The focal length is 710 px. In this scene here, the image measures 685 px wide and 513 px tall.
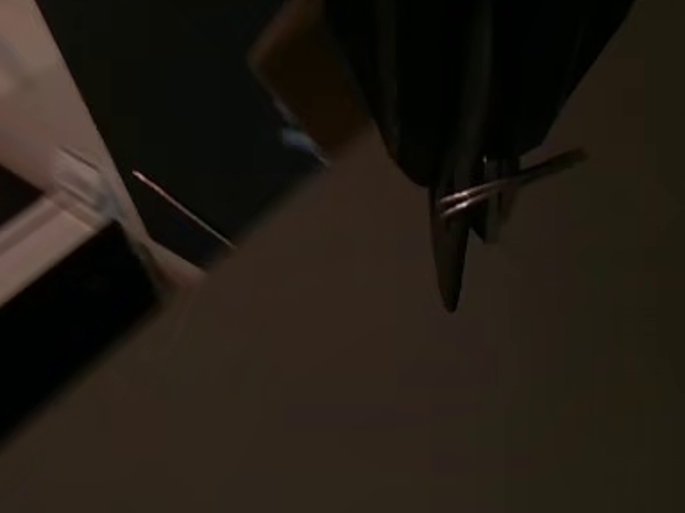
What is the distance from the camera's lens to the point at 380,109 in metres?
0.084

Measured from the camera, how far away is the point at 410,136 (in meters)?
0.086

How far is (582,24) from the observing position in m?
0.075

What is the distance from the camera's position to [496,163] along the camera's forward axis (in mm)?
89
